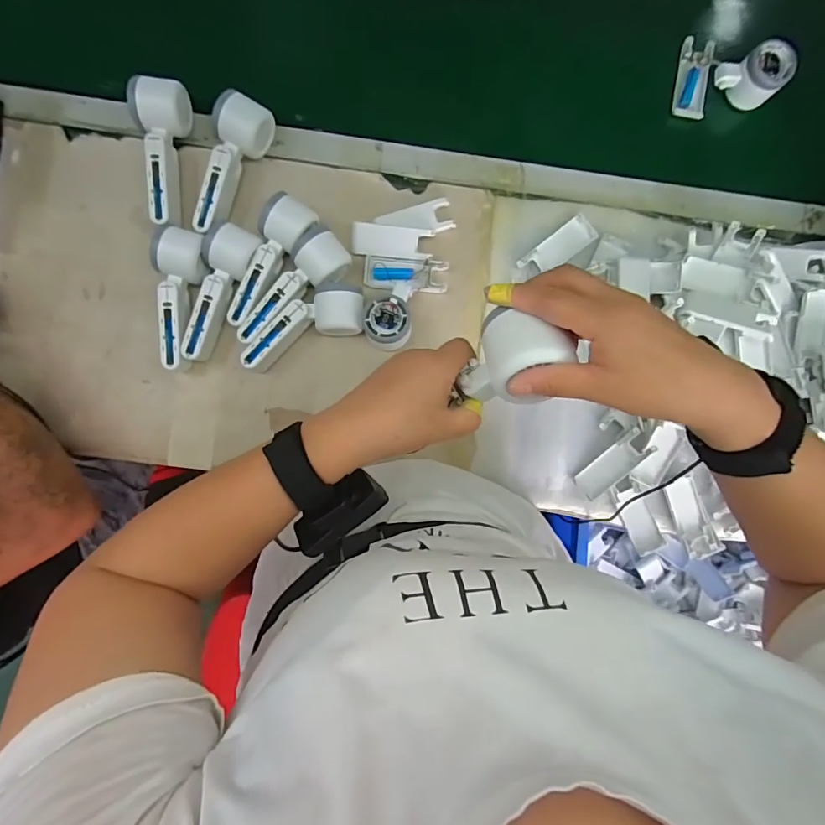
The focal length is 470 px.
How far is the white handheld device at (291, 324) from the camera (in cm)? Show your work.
Endpoints: (240, 356), (364, 306)
True size ≈ 16.5 cm
Size in pixels = sqrt((364 - 240)^2 + (356 - 306)^2) = 134 px
Distance = focal length * true size / size in pixels = 470 * 16.5 / 134 = 57.9 cm
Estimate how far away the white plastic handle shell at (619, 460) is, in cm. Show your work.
Endpoints: (581, 493), (655, 427)
True size ≈ 12.8 cm
Size in pixels = sqrt((655 - 581)^2 + (493 - 427)^2) = 99 px
Distance = focal length * true size / size in pixels = 470 * 12.8 / 99 = 60.8 cm
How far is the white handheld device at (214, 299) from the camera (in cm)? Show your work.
Endpoints: (241, 228), (182, 357)
True size ≈ 17.4 cm
Size in pixels = sqrt((241 - 182)^2 + (357 - 228)^2) = 142 px
Distance = focal length * true size / size in pixels = 470 * 17.4 / 142 = 57.6 cm
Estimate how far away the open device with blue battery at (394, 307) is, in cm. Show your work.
Endpoints: (392, 257), (392, 350)
True size ≈ 11.5 cm
Size in pixels = 350 - 257 = 93 px
Distance = focal length * true size / size in pixels = 470 * 11.5 / 93 = 58.1 cm
